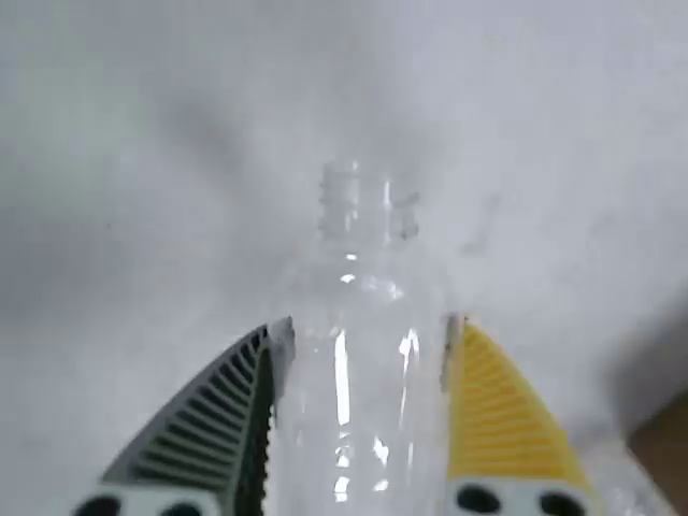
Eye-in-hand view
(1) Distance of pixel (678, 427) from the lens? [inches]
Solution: 6.9
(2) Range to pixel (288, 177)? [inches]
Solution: 5.7
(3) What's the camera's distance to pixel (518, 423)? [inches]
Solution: 3.6
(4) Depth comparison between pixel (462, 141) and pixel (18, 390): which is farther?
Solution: pixel (18, 390)
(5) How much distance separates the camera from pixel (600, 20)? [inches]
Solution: 4.8
